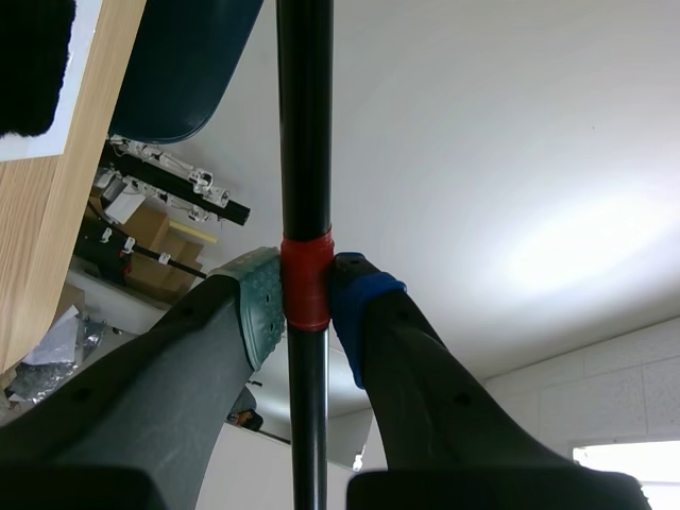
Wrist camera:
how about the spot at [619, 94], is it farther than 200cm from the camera Nope.
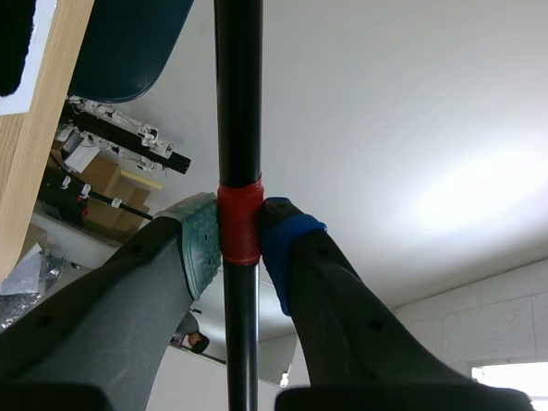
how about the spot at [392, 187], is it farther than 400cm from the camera Nope.
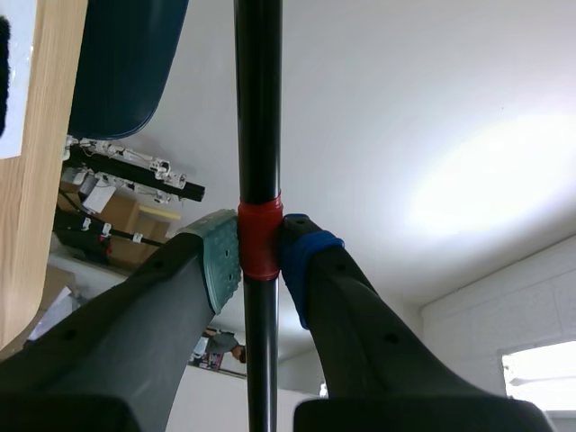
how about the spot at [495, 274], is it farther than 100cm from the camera Yep.
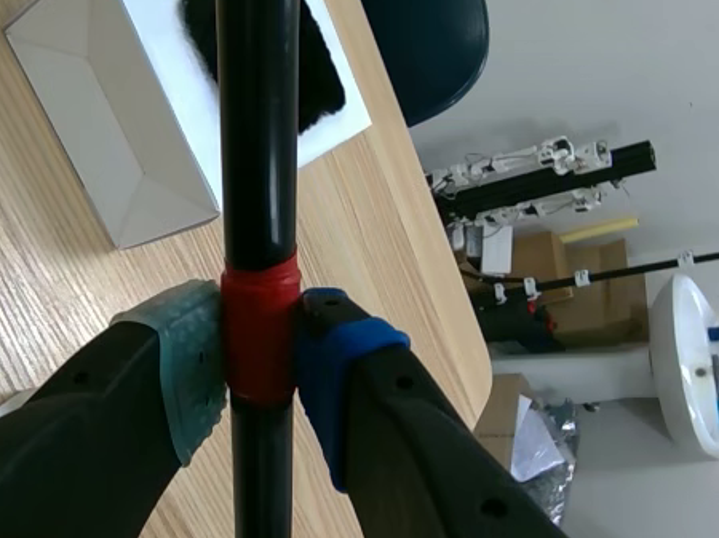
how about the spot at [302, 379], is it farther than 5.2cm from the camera Yep.
